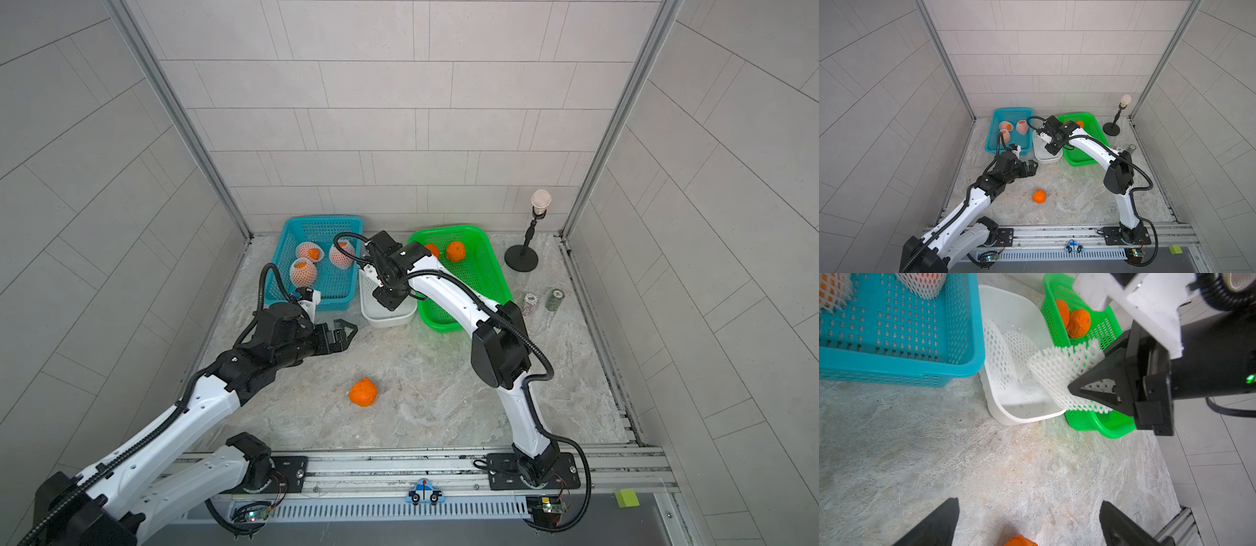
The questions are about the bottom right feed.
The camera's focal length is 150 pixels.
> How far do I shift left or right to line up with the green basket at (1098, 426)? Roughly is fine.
right: 12 centimeters
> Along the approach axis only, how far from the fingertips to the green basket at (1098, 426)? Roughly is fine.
17 centimeters
